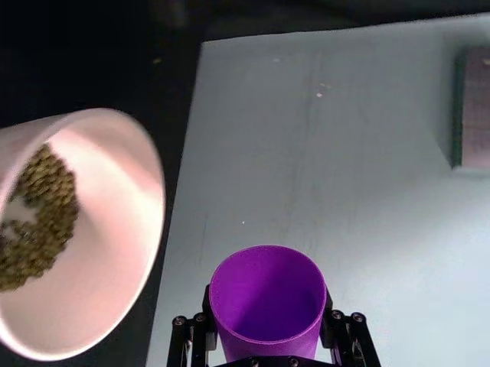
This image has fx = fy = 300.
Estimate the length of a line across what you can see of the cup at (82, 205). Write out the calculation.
Actual span: about 12.6 cm
Edge pixels: (82, 111), (82, 351)
Span in pixels = 351 - 111 = 240 px
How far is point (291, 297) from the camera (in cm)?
15.8
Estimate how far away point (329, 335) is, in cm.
13.6
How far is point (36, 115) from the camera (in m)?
0.20
